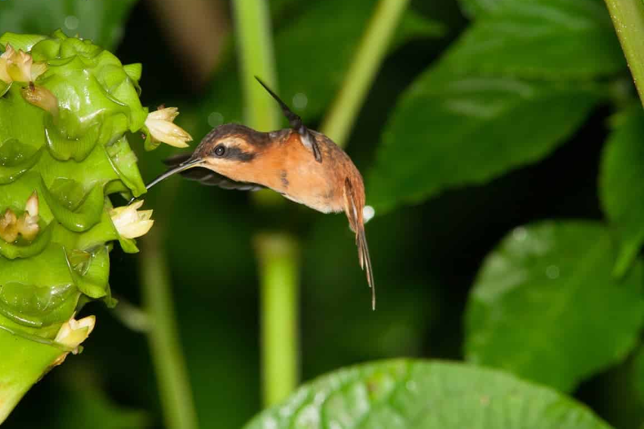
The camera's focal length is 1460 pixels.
Give your best guess for how wide the large green leaf near [500, 93] is. (Unit: metres) 0.050
